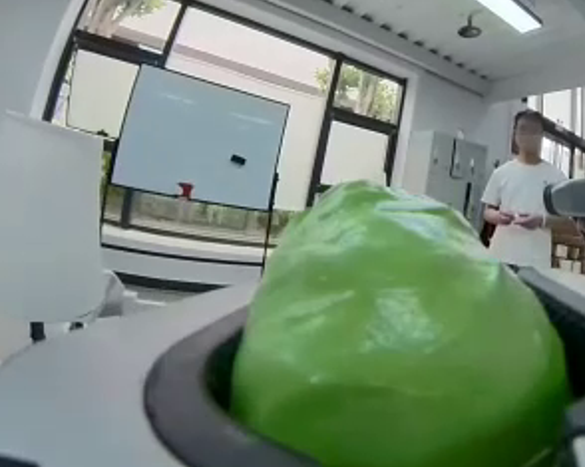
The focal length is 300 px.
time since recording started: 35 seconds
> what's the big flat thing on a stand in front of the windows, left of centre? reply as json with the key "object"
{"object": "whiteboard"}
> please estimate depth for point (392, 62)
2.95 metres
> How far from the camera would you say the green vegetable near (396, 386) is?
0.07 metres
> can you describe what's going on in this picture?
a shiny green object fills the front of the view, sitting close to the camera between dark gripper parts. behind it is a bright room with big windows, a whiteboard on a stand and some grey lockers. a person in a white t-shirt is standing off to the right.
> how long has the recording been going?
35 seconds
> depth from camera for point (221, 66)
2.89 metres
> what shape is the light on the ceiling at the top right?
it's a long, thin rectangle.
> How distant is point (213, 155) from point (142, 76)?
0.81 metres
